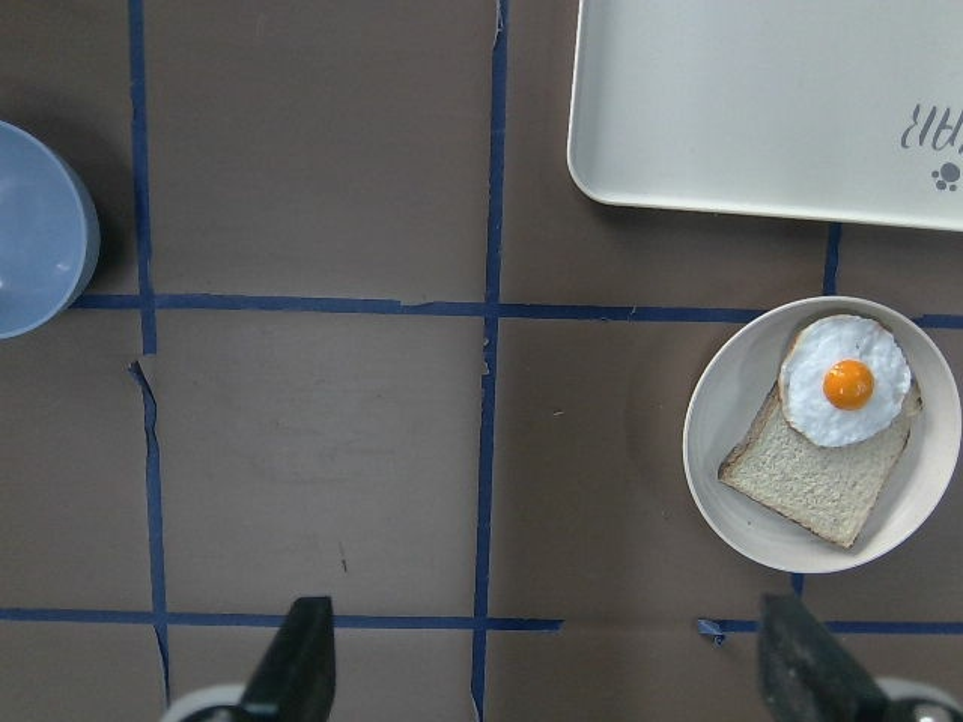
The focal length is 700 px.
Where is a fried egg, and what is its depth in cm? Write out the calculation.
Pixel: (844, 375)
Opposite edges: (814, 441), (874, 321)
Apparent size = √((874 - 814)² + (441 - 321)²) = 134 px
Actual size ≈ 9.1 cm
Depth = focal length · actual size / apparent size = 700 · 9.1 / 134 = 47.5 cm
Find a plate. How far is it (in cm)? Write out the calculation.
Pixel: (738, 379)
Opposite edges: (822, 297), (822, 572)
Apparent size = 572 - 297 = 275 px
Actual size ≈ 19.8 cm
Depth = focal length · actual size / apparent size = 700 · 19.8 / 275 = 50.4 cm
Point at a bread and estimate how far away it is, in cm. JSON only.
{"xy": [820, 488], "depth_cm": 49.8}
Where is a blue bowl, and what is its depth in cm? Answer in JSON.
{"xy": [48, 217], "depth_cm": 46.7}
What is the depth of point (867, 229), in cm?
49.1
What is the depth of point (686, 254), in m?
0.49
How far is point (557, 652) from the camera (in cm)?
53.4
